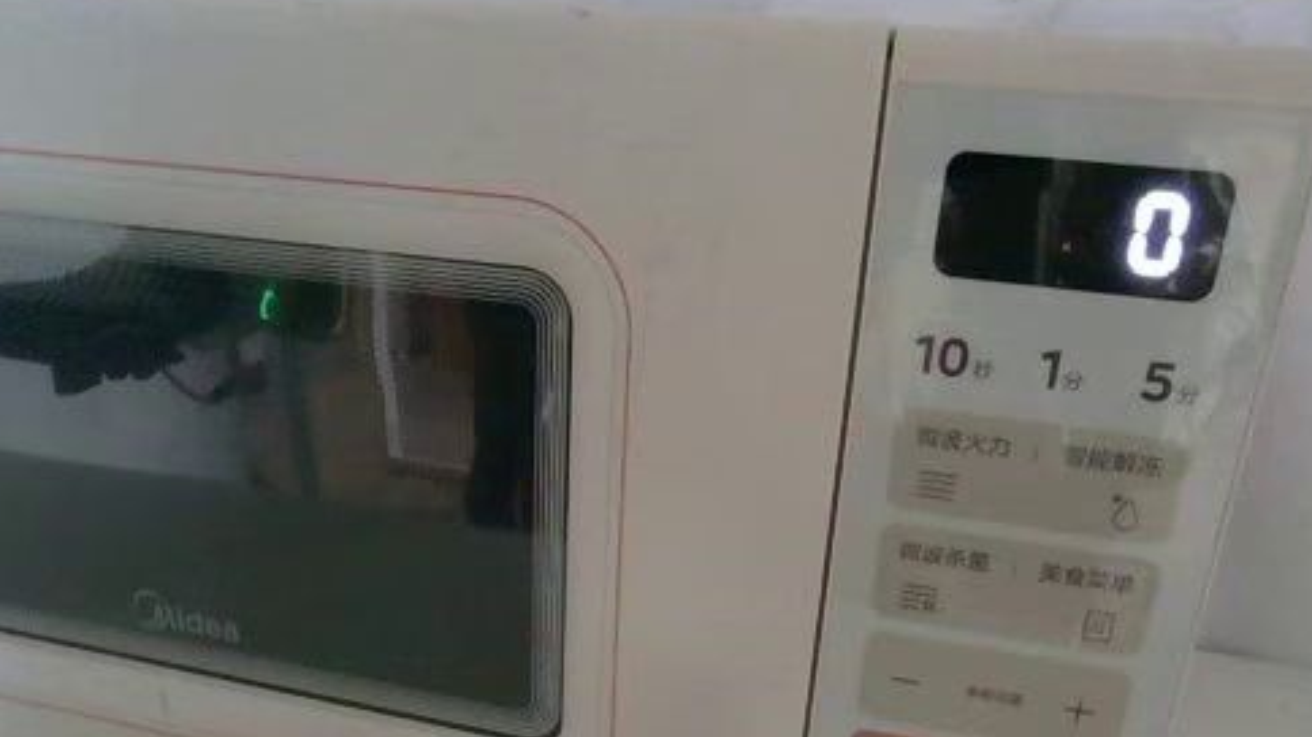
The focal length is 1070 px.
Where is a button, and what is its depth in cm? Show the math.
Position in the image: (1026, 700)
Edge pixels: (862, 675), (1124, 716)
Apparent size = sqrt((1124 - 862)**2 + (716 - 675)**2) = 265 px
True size ~ 5.8 cm
Distance = focal length * true size / apparent size = 1070 * 5.8 / 265 = 23.4 cm
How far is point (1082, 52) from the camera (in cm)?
19.4
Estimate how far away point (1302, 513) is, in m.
0.49
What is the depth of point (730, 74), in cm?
20.9
